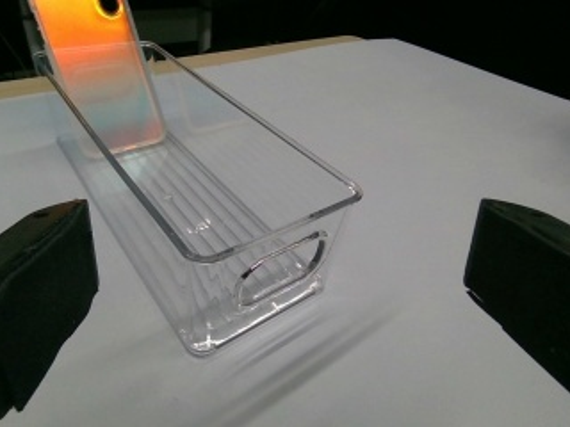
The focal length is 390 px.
The bin seen at column 236, row 214 lies at a distance from the phone case seen at column 97, row 75 of about 16.9 cm.
The camera depth at the bin seen at column 236, row 214 is 28.3 cm.
The z-distance from the camera to the surface at column 250, row 178 is 29.3 cm.
The surface at column 458, row 141 has a depth from the camera of 43.5 cm.
The range from the camera to the surface at column 389, row 125 is 44.2 cm.
The surface at column 4, row 127 and the surface at column 255, row 310 sit about 29.1 cm from each other.
The distance between the camera and the phone case seen at column 97, row 75 comes out to 30.9 cm.
